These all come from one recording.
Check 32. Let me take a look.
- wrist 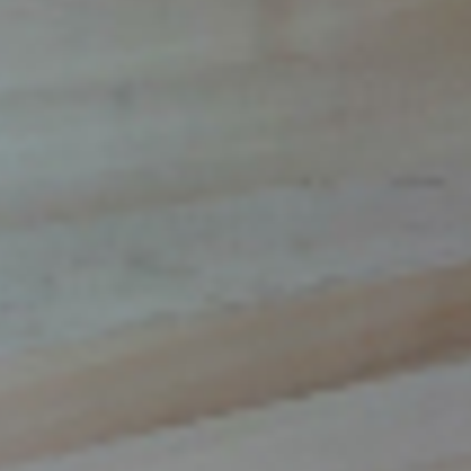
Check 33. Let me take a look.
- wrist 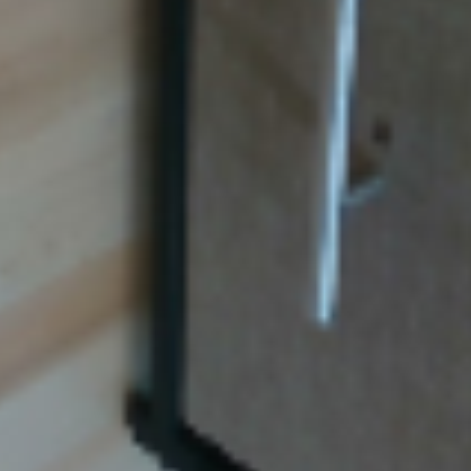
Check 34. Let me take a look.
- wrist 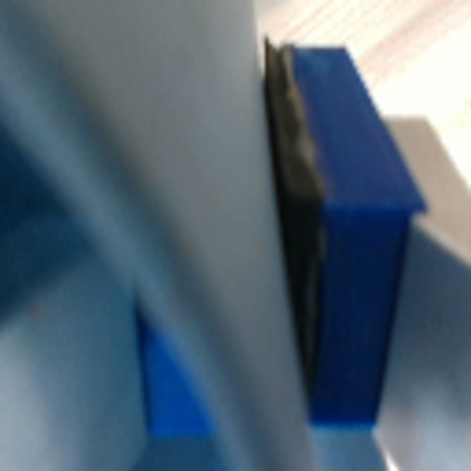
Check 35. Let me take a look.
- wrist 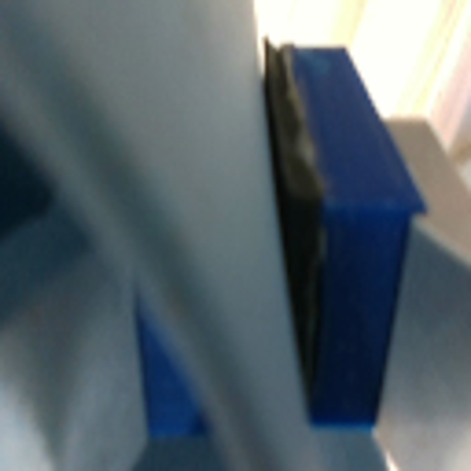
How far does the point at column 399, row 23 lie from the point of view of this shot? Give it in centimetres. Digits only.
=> 45.7
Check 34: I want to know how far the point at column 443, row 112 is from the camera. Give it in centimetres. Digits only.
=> 15.5
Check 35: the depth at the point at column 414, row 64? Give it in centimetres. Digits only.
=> 47.1
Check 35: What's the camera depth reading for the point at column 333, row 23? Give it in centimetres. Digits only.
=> 44.9
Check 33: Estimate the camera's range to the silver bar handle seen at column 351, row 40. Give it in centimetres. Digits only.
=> 41.2
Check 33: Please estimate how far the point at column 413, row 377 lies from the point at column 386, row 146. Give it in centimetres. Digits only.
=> 6.8
